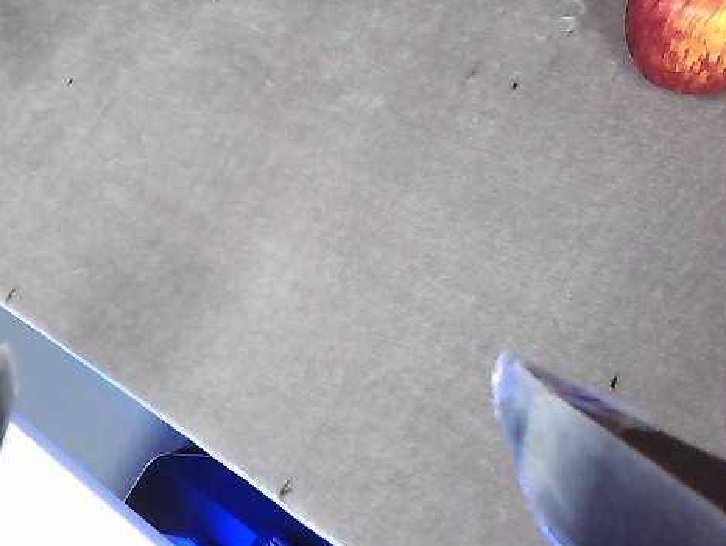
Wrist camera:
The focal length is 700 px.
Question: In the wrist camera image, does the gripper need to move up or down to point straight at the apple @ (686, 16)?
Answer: up

